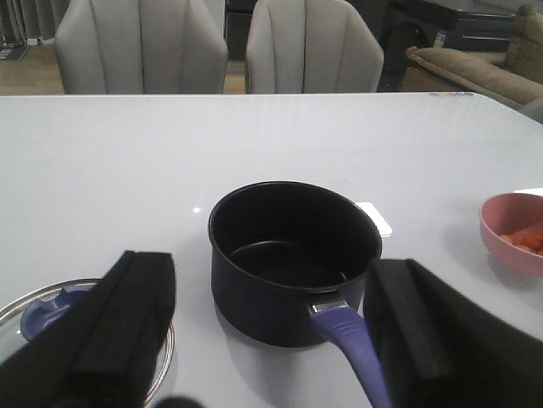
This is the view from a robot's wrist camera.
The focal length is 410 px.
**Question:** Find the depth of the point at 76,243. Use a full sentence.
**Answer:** From the viewpoint of this photo, the point at 76,243 is 48.7 centimetres away.

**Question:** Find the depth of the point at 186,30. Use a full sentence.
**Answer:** From the viewpoint of this photo, the point at 186,30 is 127.0 centimetres away.

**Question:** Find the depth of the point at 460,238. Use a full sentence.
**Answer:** From the viewpoint of this photo, the point at 460,238 is 56.8 centimetres away.

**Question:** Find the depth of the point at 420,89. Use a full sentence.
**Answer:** From the viewpoint of this photo, the point at 420,89 is 183.1 centimetres away.

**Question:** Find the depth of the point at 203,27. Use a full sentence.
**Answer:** From the viewpoint of this photo, the point at 203,27 is 125.4 centimetres away.

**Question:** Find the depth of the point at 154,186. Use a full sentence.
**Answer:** From the viewpoint of this photo, the point at 154,186 is 60.3 centimetres away.

